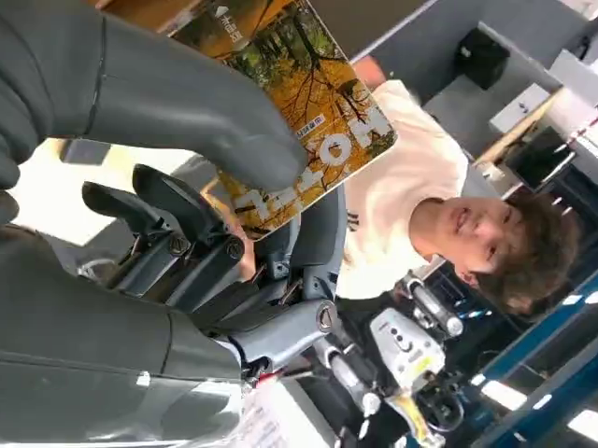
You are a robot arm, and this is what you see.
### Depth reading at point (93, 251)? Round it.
1.9m

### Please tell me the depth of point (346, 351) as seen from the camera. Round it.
2.1m

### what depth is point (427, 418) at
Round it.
1.9m

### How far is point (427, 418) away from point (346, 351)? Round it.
0.5m

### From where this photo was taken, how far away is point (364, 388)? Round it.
2.0m

